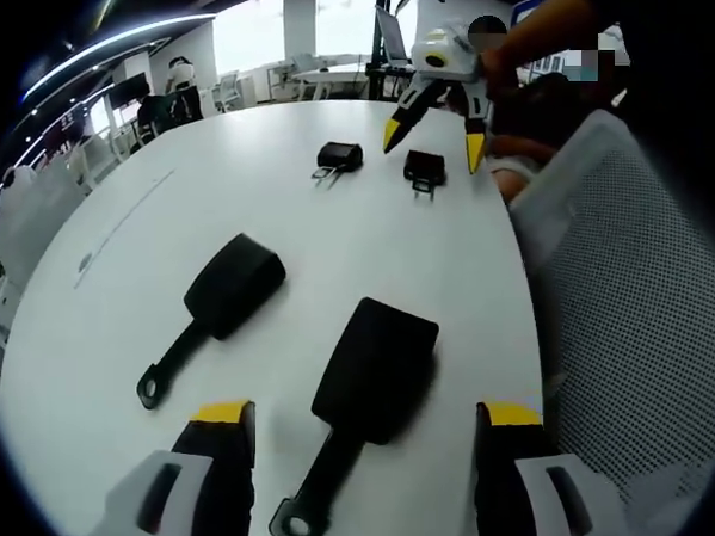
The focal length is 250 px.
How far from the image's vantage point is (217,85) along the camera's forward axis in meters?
2.703

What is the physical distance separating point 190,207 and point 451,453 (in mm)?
368

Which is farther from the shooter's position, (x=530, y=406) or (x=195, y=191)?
(x=195, y=191)

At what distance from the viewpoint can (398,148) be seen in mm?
348

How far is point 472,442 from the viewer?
0.370ft

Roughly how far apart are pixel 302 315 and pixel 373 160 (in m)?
0.239

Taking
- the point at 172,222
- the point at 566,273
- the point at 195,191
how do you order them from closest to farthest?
the point at 566,273 → the point at 172,222 → the point at 195,191

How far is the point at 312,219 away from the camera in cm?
24.0

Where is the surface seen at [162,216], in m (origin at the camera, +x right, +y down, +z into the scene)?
(-0.266, -0.074, 0.266)

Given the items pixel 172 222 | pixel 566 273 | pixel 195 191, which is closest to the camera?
pixel 566 273

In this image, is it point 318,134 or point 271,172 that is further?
point 318,134

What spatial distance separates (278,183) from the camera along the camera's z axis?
0.288m

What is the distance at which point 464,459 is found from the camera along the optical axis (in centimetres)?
10.6

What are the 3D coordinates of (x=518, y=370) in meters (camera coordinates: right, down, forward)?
(0.112, 0.070, 0.139)

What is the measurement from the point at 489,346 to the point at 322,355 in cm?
11.5

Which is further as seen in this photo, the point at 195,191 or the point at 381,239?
the point at 195,191

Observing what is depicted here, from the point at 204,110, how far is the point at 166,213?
148.41 inches

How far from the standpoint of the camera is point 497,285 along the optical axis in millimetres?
185

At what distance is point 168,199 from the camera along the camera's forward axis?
293mm

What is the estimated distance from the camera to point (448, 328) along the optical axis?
0.164 meters

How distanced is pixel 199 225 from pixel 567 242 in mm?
385

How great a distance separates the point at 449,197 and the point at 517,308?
14.6cm

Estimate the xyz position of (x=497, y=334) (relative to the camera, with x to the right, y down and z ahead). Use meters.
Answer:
(0.101, 0.047, 0.158)
